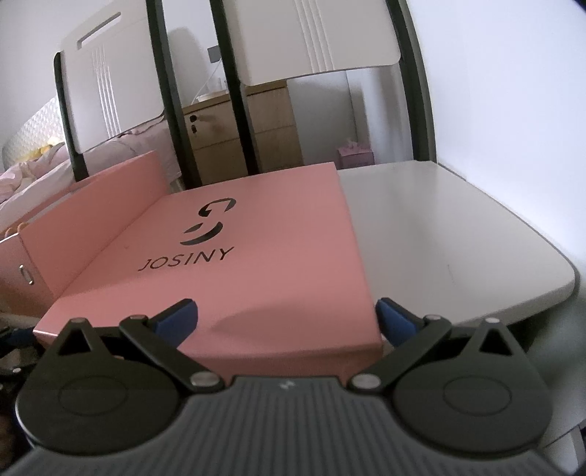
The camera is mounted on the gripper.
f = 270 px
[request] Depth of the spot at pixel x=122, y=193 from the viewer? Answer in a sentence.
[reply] From the lens, the spot at pixel x=122, y=193 is about 35.2 centimetres away.
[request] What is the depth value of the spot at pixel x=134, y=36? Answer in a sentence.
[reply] The camera sees the spot at pixel x=134, y=36 at a depth of 38.8 centimetres.
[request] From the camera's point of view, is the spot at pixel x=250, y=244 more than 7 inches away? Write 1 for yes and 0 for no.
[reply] 1
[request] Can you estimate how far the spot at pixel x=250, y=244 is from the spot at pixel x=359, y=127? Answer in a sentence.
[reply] The vector from the spot at pixel x=359, y=127 to the spot at pixel x=250, y=244 has a length of 116.7 centimetres.
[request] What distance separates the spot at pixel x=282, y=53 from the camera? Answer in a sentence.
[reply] From where the picture was taken, the spot at pixel x=282, y=53 is about 39.8 centimetres away.
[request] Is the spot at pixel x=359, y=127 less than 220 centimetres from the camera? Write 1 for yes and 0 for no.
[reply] 1
